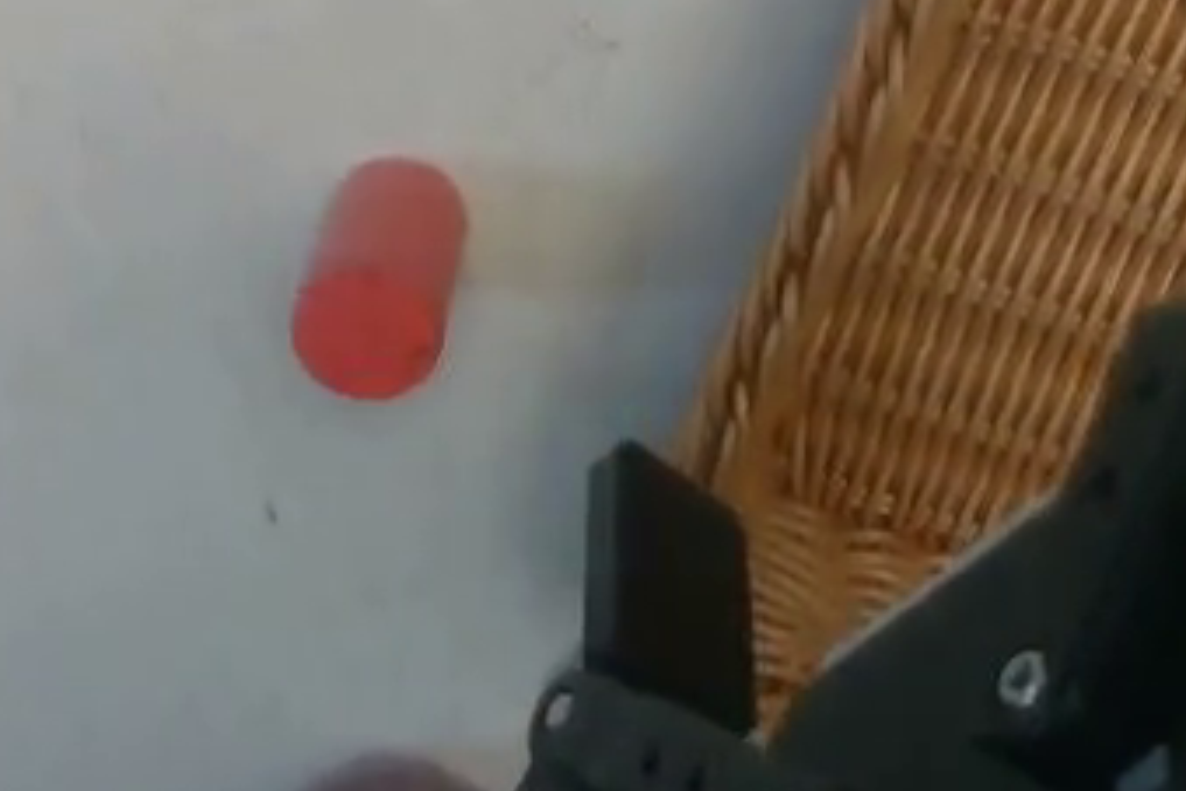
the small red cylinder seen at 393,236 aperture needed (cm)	3
